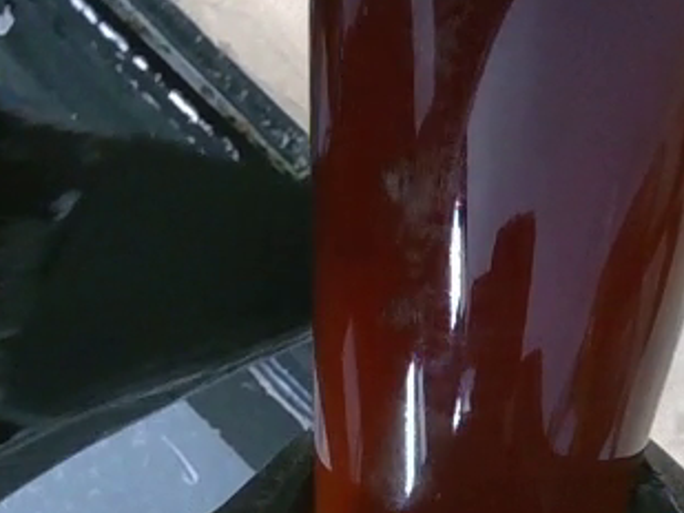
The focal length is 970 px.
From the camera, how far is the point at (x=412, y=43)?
Somewhere near 10.3 cm.
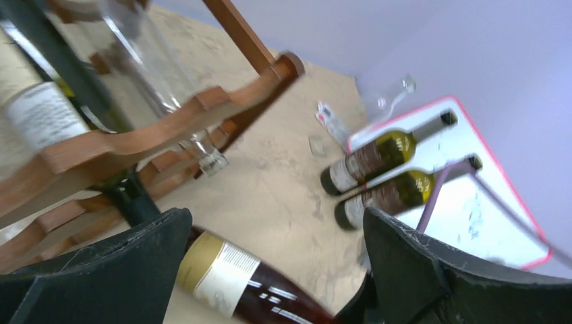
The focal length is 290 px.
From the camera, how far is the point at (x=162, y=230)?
Somewhere near 11.6 cm.
